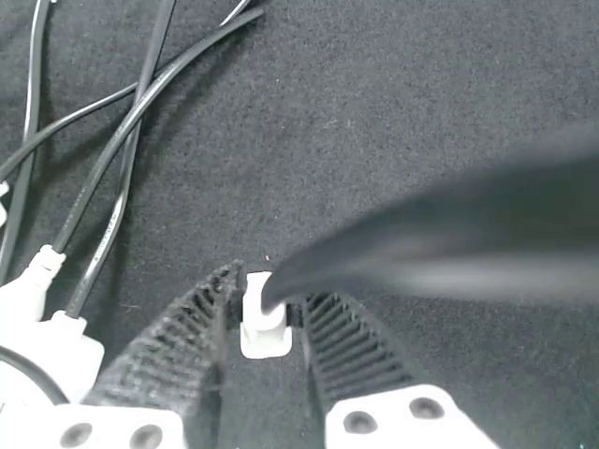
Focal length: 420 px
How far are the spot at (x=207, y=158) and the small white plug @ (x=263, y=327) from each other in millimetres? Reply in plain English.
The segment joining the spot at (x=207, y=158) and the small white plug @ (x=263, y=327) has a length of 81 millimeters.
Please identify which of the spot at (x=535, y=128) and the small white plug @ (x=263, y=327) is nearest the camera. Reply in plain English.
Comparing how far the spot at (x=535, y=128) and the small white plug @ (x=263, y=327) are from the camera, the nearer is the small white plug @ (x=263, y=327).
Ranking the spot at (x=323, y=157) and the spot at (x=245, y=296) by distance from the camera, which comes out farther? Reply in plain English.
Seen from the camera, of the spot at (x=323, y=157) and the spot at (x=245, y=296) the further one is the spot at (x=323, y=157).
Guess how far the spot at (x=239, y=170) is from the lens. Use millimetres. Reply in plain English.
The z-distance from the camera to the spot at (x=239, y=170) is 169 millimeters.
In the actual world, the spot at (x=535, y=128) is how far from the spot at (x=245, y=296) in millimetres? Reply in plain English.
The distance from the spot at (x=535, y=128) to the spot at (x=245, y=296) is 127 millimeters.
Please tell me the depth of the spot at (x=207, y=158) as seen from the camera. Use millimetres. Reply in plain English.
Measured from the camera, the spot at (x=207, y=158) is 170 millimeters away.
How far into the scene is the spot at (x=118, y=15), counting from the camera in millimetres? Reply in plain English.
The spot at (x=118, y=15) appears at a camera distance of 178 millimeters.
